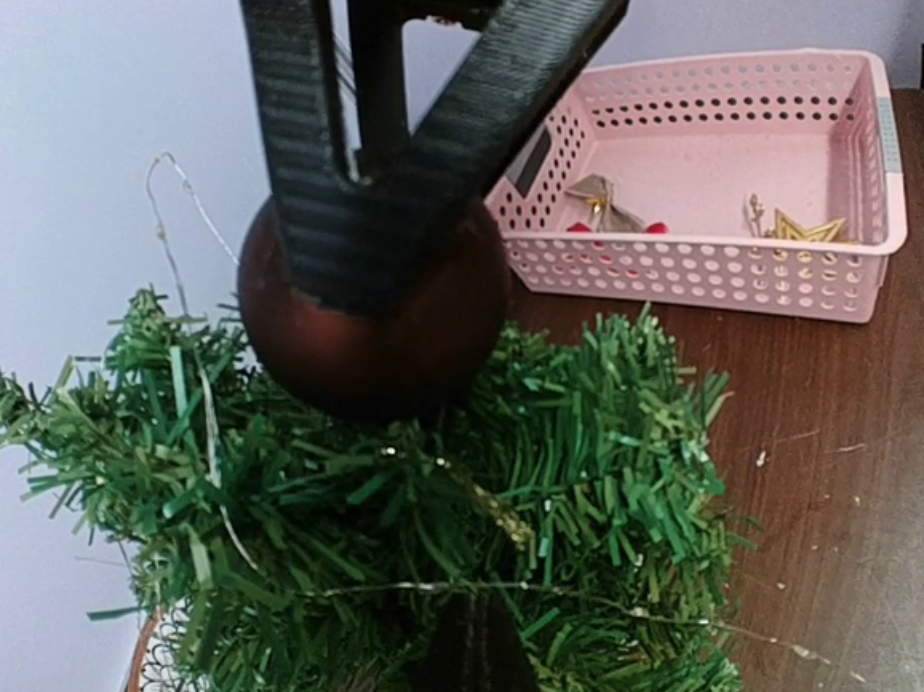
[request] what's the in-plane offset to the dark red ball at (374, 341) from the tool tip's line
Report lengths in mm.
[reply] 16 to the left, 54 up
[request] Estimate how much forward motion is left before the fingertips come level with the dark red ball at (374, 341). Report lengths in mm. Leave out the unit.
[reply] 8
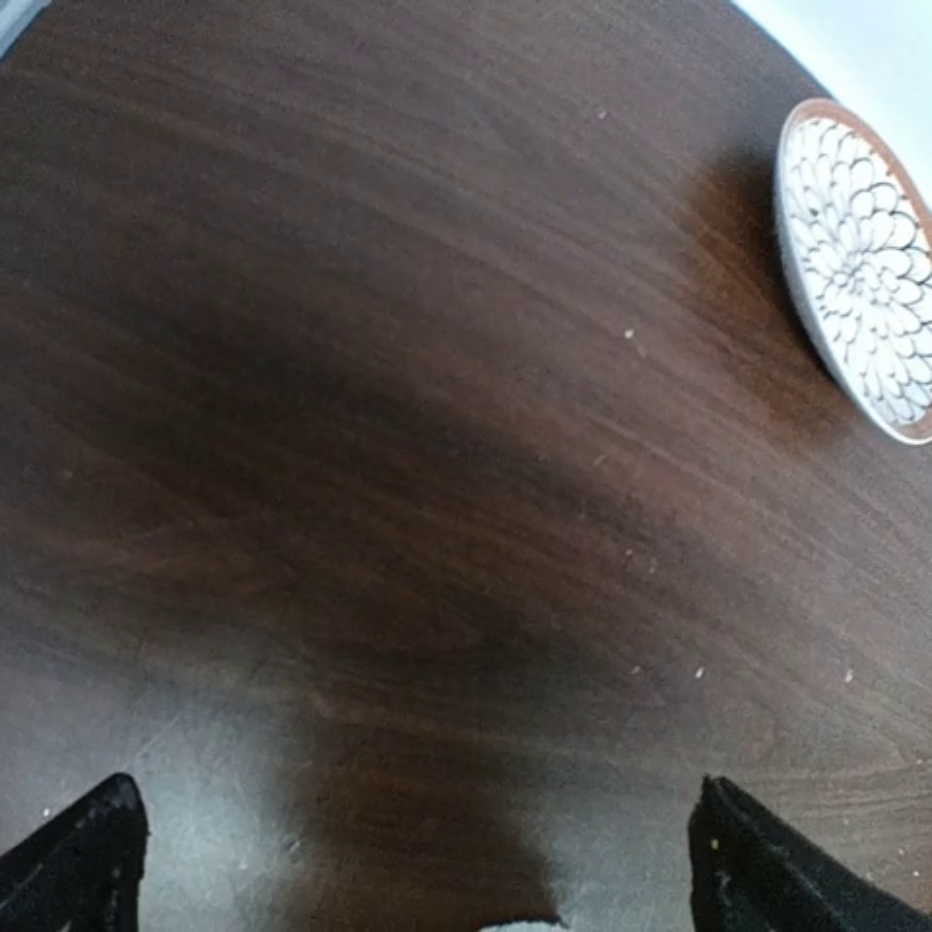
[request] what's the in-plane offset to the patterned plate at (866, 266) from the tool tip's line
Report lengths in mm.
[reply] 279 to the right, 77 up
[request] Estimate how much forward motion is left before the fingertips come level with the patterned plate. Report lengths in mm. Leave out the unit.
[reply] 292
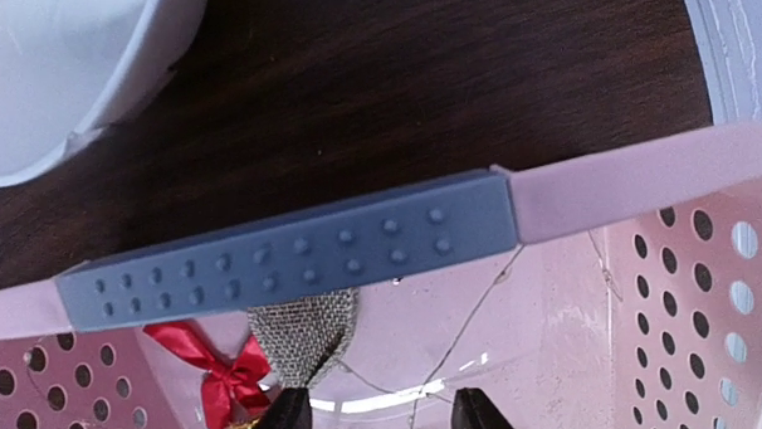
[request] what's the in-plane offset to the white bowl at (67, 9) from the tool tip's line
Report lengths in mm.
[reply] 113 to the left, 97 up
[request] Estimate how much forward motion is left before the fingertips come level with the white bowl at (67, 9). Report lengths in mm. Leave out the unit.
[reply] 70
